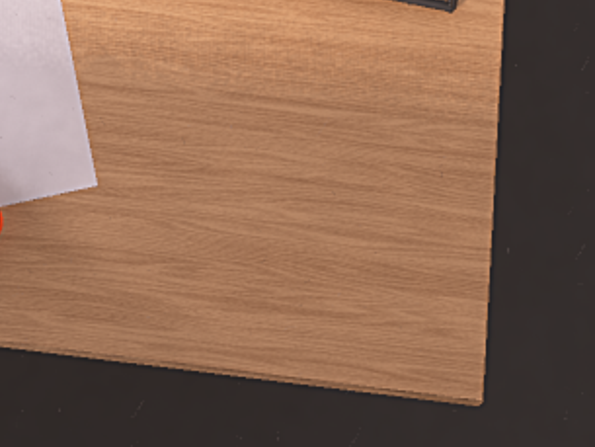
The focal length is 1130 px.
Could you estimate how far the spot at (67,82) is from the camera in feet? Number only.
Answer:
4.0
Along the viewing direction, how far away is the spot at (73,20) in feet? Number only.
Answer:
4.1
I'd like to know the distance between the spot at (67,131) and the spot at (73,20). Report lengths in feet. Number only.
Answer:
0.4
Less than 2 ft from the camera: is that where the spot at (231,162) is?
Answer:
nope
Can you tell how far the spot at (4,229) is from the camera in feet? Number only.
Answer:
3.8
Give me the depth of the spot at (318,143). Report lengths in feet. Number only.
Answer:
4.0
